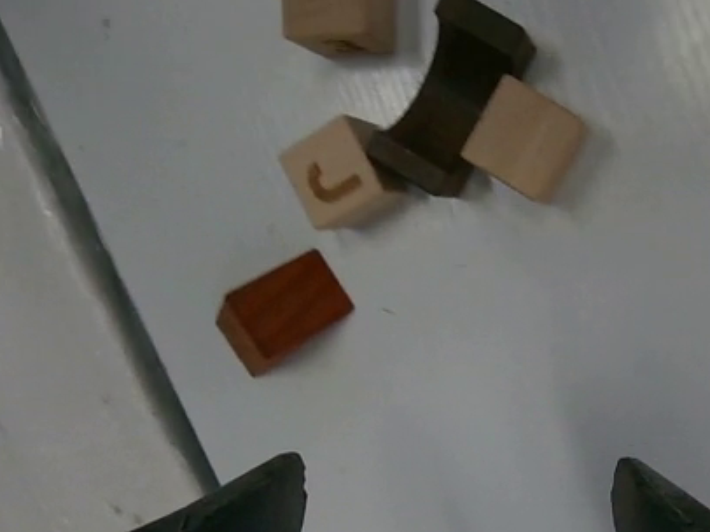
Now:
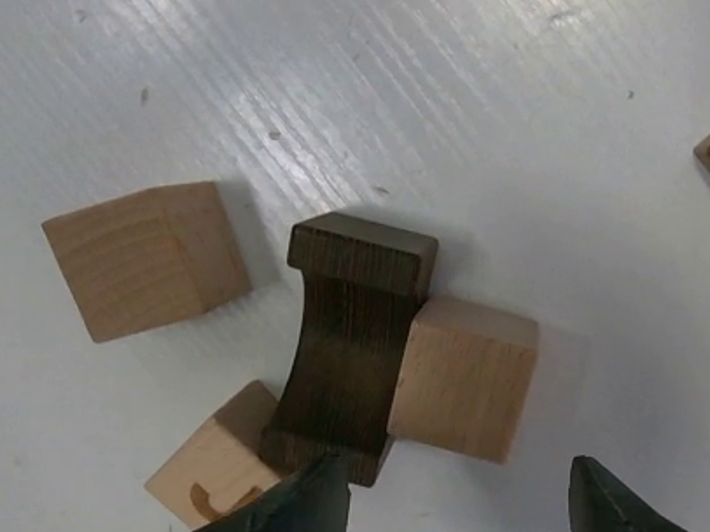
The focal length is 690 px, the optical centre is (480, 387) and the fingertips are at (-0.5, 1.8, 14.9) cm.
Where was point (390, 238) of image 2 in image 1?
[507, 16]
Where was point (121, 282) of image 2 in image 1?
out of view
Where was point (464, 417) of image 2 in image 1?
[518, 153]
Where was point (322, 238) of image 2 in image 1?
out of view
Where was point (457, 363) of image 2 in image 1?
[523, 113]
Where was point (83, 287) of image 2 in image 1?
out of view
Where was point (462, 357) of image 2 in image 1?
[528, 110]
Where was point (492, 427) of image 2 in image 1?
[537, 168]
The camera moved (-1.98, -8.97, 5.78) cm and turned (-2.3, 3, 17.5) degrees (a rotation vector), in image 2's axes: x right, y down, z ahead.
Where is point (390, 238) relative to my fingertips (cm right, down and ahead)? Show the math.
Match in image 1: (507, 16)
Lens distortion: small
With the camera's turn undone = (507, 16) rotated by (2.3, -3, -17.5) degrees = (352, -7)
Disparity in y = -7 − 238 = -245 px
Pixels from centre = -7 − 387 = -394 px
Depth = (focal length × move down − pixels from centre × move ahead) / disparity = (690 × (-8.97) − (-394) × 5.78) / (-245) = (-6189.3 − (-2277.32)) / (-245) = -3911.98 / (-245) = 16.0 cm
Right of the camera = (x − centre x) × depth / focal length = (390 − 480) × 16.0 / 690 = -2.1 cm
Down from the camera = (y − centre y) × depth / focal length = (238 − 387) × 16.0 / 690 = -3.5 cm
Offset = (right, down, depth) − fingertips = (-2.1, -3.5, 16.0) − (-0.5, 1.8, 14.9) = (-1.6, -5.3, 1.1) cm
Between the fingers? no
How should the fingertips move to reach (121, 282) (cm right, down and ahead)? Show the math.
Match in image 1: out of view, so can't triangulate
Depth by eye ≈ 15.8 cm
Right of the camera = (x − centre x) × depth / focal length = (121 − 480) × 15.8 / 690 = -8.2 cm
Down from the camera = (y − centre y) × depth / focal length = (282 − 387) × 15.8 / 690 = -2.4 cm
Offset = (right, down, depth) − fingertips = (-8.2, -2.4, 15.8) − (-0.5, 1.8, 14.9) = (-7.7, -4.2, 0.9) cm
Between the fingers? no
